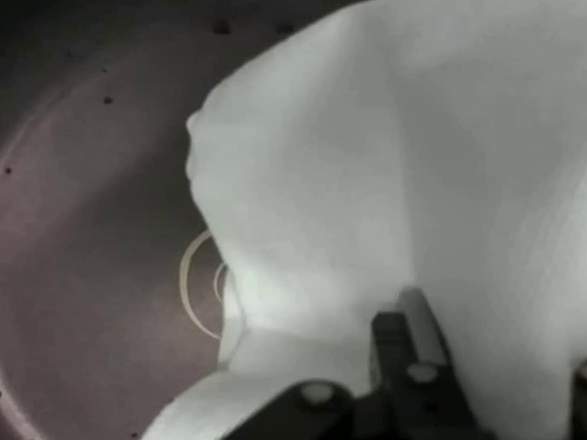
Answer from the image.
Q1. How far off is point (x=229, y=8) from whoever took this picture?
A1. 0.302 metres.

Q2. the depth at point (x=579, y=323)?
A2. 0.128 metres.

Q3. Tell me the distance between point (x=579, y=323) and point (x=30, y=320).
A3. 0.255 metres.

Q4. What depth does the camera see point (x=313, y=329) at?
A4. 0.168 metres.

